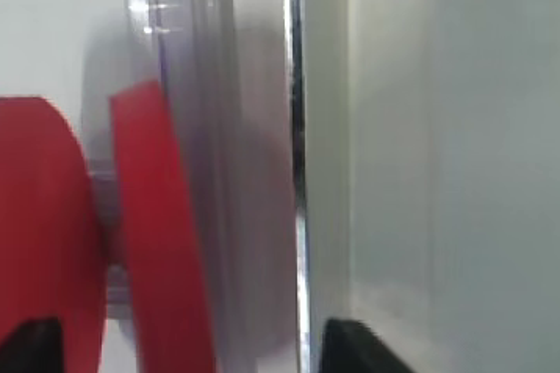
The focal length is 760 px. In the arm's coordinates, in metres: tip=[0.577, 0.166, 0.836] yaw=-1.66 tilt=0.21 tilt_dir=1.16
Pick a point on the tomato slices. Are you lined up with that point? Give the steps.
Tomato slices: at (150, 347)
Where the gripper would land: (191, 348)
Offset right in the picture ~ -0.002 m
Offset up in the picture ~ 0.012 m
Picture right, in the arm's axes = (cos(yaw), sin(yaw)) = (cos(-1.66), sin(-1.66)) = (-0.089, -0.996)
Picture up, in the arm's axes = (-sin(yaw), cos(yaw)) = (0.996, -0.089)
Move = offset right * picture right + offset up * picture up = -0.002 * (-0.089, -0.996) + 0.012 * (0.996, -0.089) = (0.012, 0.001) m
Target = tip + move = (0.577, 0.166) + (0.012, 0.001) = (0.589, 0.167) m
Distance to move = sqrt(0.012**2 + 0.001**2) = 0.012 m
Lined up (within 0.02 m)? 0.012 < 0.02, so yes
